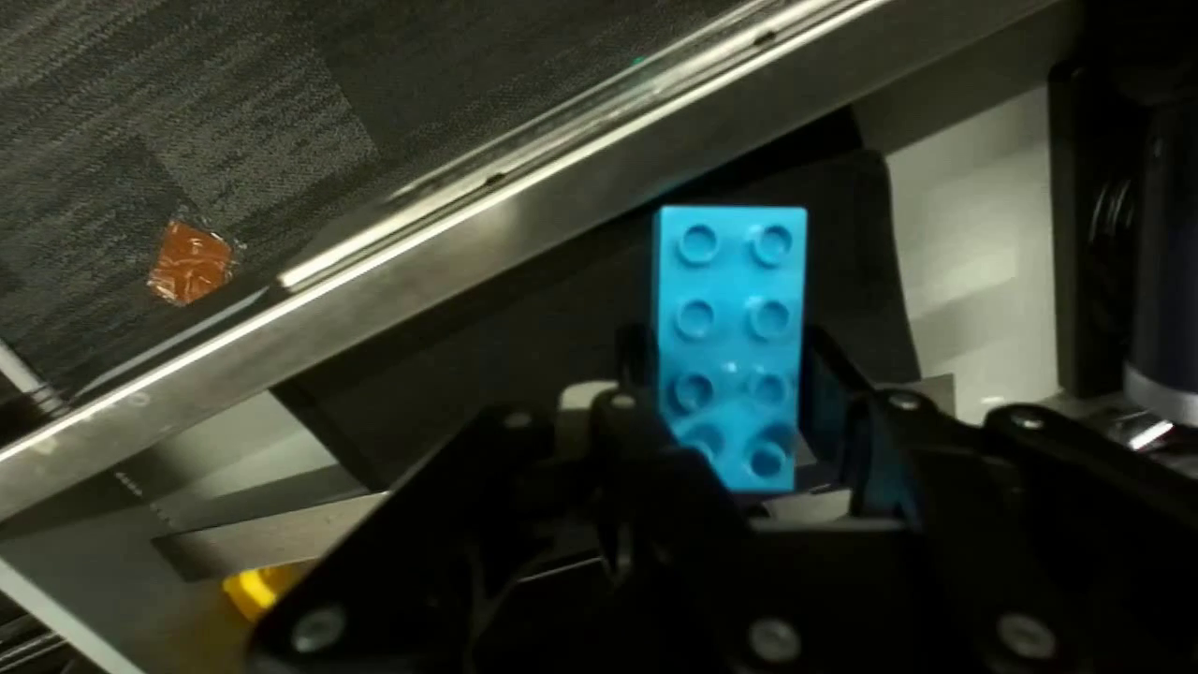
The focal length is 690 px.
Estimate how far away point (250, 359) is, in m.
0.196
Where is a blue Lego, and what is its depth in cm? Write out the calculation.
Position in the image: (730, 249)
Opposite edges: (656, 345), (801, 350)
Span in pixels = √((801 − 656)² + (350 − 345)²) = 145 px
Real span ≈ 3.3 cm
Depth = focal length × real span ÷ span in pixels = 690 × 3.3 ÷ 145 = 15.7 cm
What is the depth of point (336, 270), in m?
0.192
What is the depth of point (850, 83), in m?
0.164
